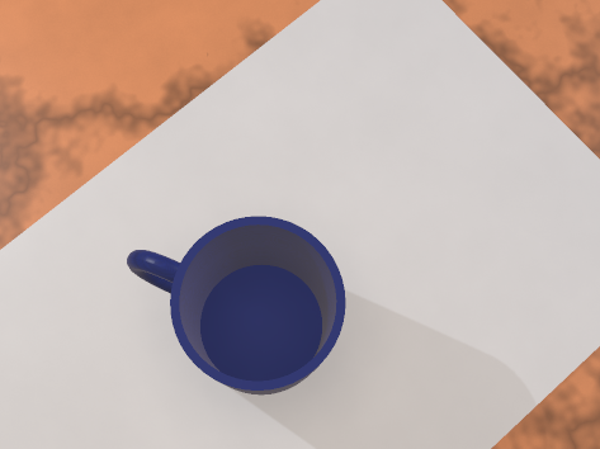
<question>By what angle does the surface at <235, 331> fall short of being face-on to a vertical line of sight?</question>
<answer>Approx. 0°.</answer>
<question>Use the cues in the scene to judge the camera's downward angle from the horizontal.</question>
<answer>Approx. 76°.</answer>
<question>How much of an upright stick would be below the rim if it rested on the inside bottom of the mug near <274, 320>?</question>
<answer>Approx. 9.2 cm.</answer>
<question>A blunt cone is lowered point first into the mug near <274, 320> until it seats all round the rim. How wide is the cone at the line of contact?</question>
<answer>Approx. 6.9 cm.</answer>
